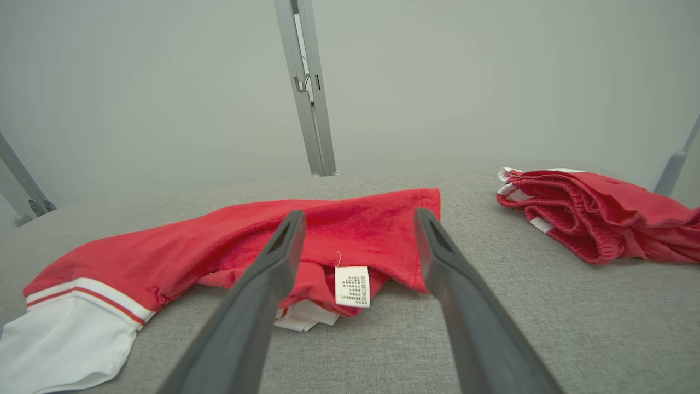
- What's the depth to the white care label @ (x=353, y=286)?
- Around 20.0 cm
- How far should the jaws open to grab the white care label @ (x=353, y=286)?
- Around 2.5 cm
